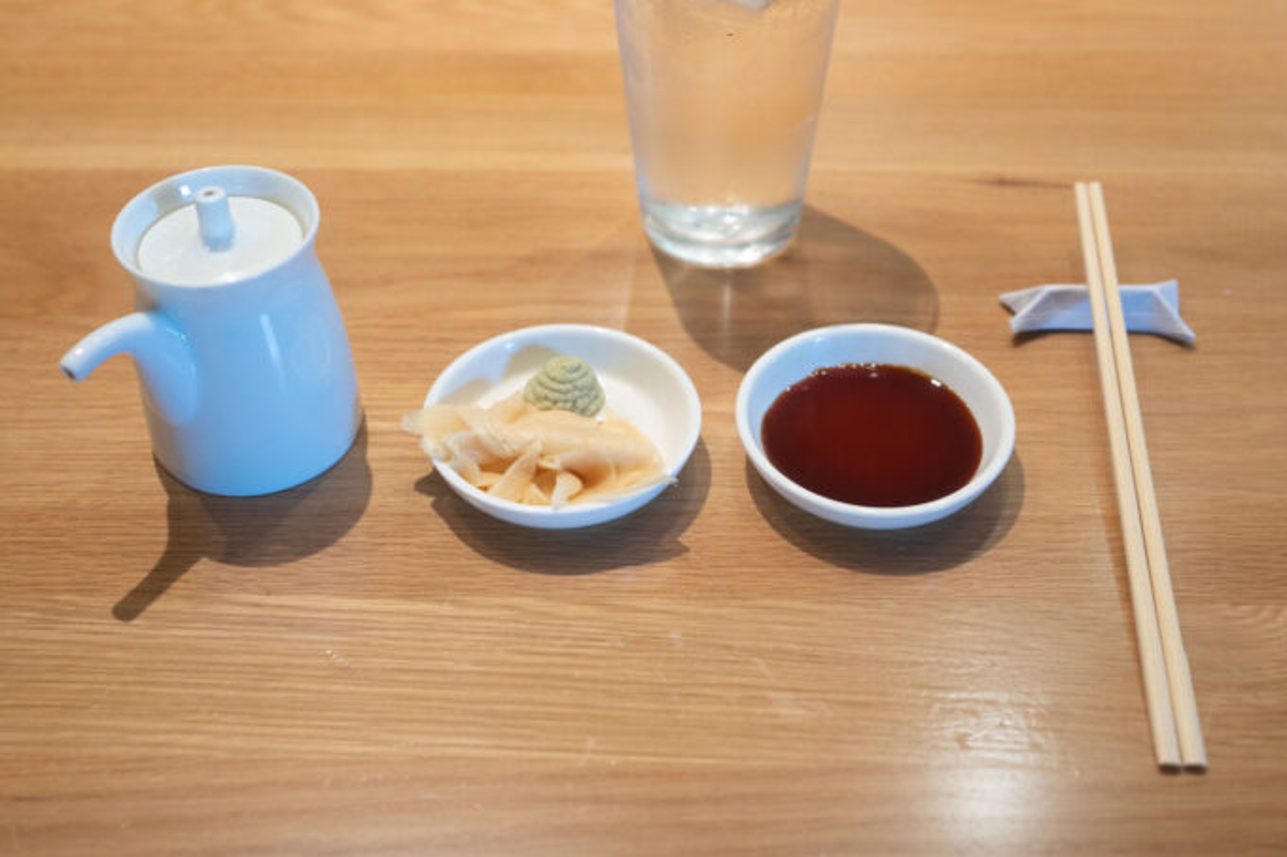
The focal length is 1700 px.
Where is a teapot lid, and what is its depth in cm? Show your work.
Location: (218, 239)
Edge pixels: (137, 254), (301, 226)
Span in the image = sqrt((301 - 137)**2 + (254 - 226)**2) = 166 px
Real span ~ 4.6 cm
Distance from the camera = focal length * real span / span in the image = 1700 * 4.6 / 166 = 47.1 cm
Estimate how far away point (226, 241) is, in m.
0.46
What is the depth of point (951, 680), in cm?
45.9
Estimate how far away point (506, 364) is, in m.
0.54
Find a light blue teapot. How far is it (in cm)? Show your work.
Location: (231, 330)
Edge pixels: (193, 171), (269, 492)
Span in the image = sqrt((269 - 193)**2 + (492 - 171)**2) = 330 px
Real span ~ 9.2 cm
Distance from the camera = focal length * real span / span in the image = 1700 * 9.2 / 330 = 47.4 cm
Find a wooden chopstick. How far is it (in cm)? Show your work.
Location: (1142, 489)
Edge pixels: (1091, 188), (1193, 767)
Span in the image = sqrt((1193 - 1091)**2 + (767 - 188)**2) = 588 px
Real span ~ 16.3 cm
Distance from the camera = focal length * real span / span in the image = 1700 * 16.3 / 588 = 47.1 cm
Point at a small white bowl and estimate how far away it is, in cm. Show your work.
Location: (623, 392)
Edge pixels: (424, 400), (701, 411)
Span in the image = sqrt((701 - 424)**2 + (411 - 400)**2) = 277 px
Real span ~ 8.6 cm
Distance from the camera = focal length * real span / span in the image = 1700 * 8.6 / 277 = 52.8 cm
